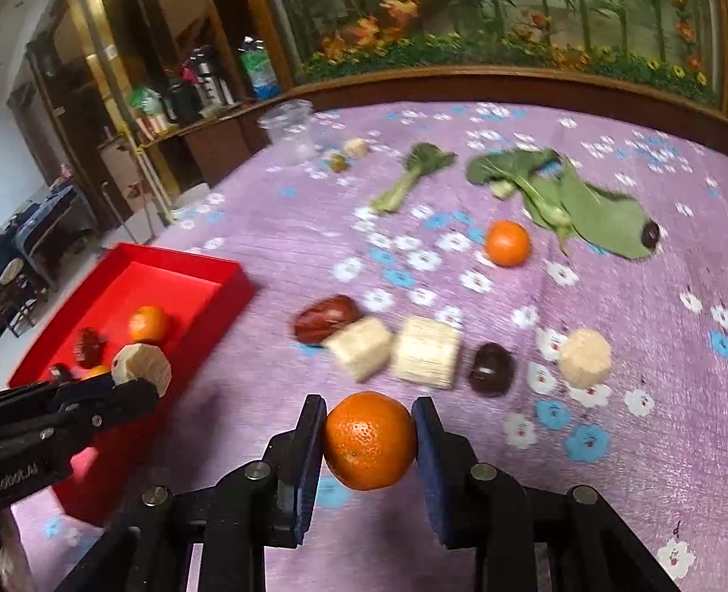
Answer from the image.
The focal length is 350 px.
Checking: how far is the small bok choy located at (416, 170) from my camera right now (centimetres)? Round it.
36
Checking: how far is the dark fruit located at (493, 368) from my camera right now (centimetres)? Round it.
16
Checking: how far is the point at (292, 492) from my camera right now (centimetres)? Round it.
7
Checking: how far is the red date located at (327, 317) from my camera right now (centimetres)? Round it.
21
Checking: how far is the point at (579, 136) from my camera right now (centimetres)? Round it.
39
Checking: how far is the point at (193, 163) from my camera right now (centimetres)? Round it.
195
